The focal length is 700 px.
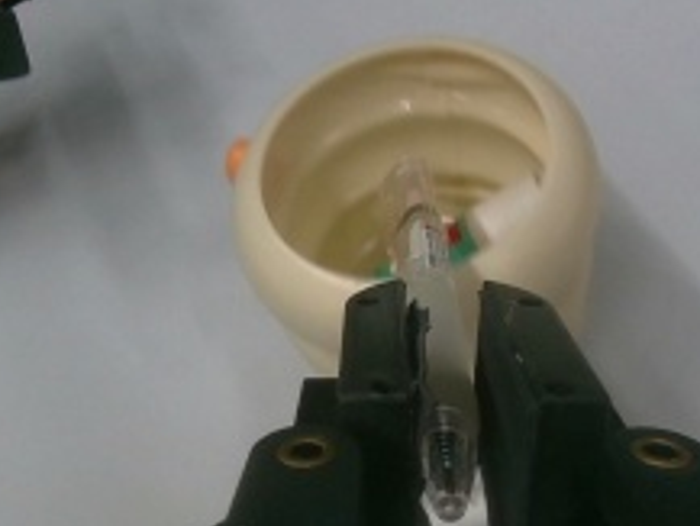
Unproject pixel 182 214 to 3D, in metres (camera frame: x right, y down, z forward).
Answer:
(-0.077, -0.022, 0.327)

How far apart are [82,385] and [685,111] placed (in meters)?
0.28

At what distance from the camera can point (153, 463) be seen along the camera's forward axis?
10.54 inches

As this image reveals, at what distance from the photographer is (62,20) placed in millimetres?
425

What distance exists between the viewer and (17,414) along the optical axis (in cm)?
29.4

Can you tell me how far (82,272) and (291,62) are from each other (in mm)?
145

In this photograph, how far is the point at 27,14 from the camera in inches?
17.18

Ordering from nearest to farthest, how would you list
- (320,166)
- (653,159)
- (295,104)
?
(295,104), (320,166), (653,159)

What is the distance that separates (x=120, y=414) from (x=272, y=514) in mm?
241

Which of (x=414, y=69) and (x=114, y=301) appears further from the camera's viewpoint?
(x=114, y=301)

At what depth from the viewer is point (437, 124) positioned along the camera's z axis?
235mm

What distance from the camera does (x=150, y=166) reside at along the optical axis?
34.8cm

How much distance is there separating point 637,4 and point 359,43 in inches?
5.18

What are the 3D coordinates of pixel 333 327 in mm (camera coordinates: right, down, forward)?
(-4, 16, 176)

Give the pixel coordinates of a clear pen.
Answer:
(424,298)

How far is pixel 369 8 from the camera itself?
36.7cm

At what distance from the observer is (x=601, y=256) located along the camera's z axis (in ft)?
0.87
